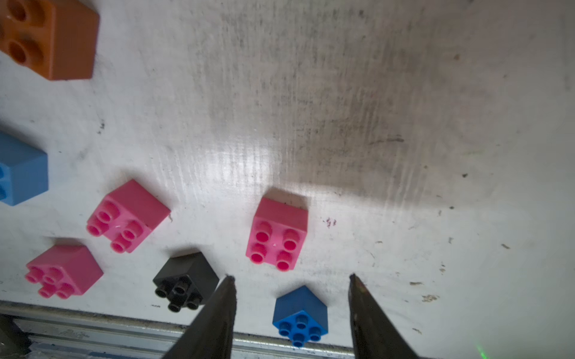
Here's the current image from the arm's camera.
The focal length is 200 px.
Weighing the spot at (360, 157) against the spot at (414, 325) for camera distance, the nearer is the spot at (360, 157).
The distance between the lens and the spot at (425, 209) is 13 cm.
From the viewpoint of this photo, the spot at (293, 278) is 16 cm away.
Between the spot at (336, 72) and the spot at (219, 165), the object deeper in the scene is the spot at (219, 165).
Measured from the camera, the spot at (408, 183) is 12 cm away.
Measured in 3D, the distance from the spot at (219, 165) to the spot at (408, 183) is 11 cm.
